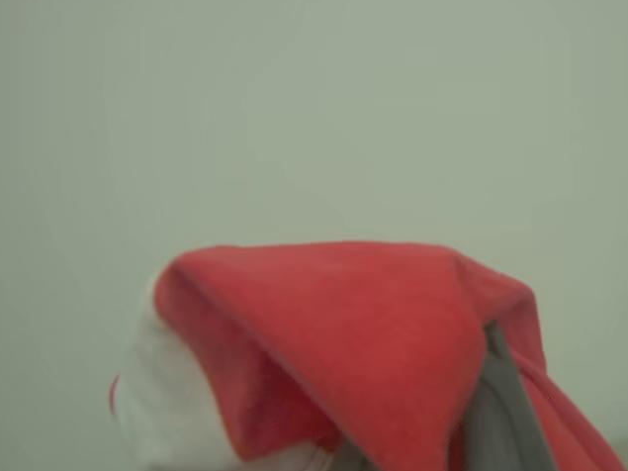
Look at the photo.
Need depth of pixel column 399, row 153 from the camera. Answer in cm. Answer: It's 67.5 centimeters away.
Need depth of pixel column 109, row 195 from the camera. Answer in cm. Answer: It's 70.2 centimeters away.
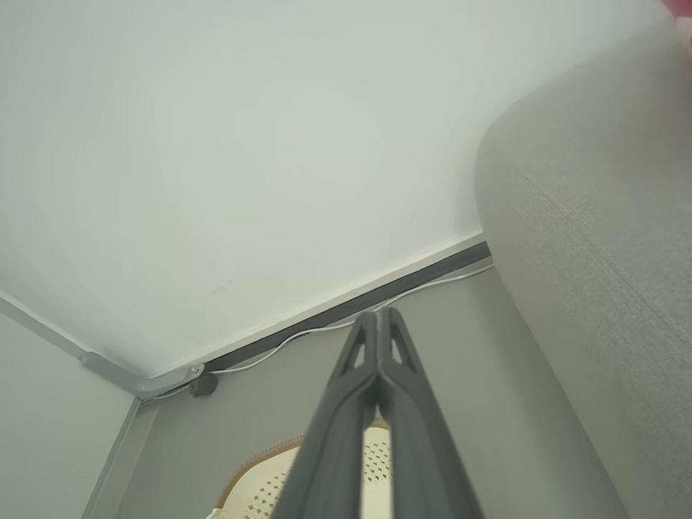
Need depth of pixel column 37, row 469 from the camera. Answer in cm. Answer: It's 69.4 centimeters away.
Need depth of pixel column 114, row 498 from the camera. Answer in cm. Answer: It's 79.0 centimeters away.
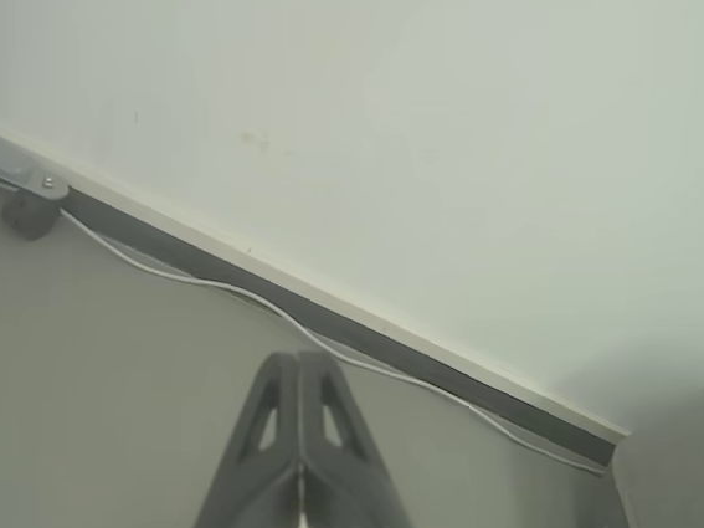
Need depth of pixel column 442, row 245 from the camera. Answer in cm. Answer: It's 75.6 centimeters away.
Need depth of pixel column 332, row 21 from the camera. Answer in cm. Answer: It's 62.2 centimeters away.
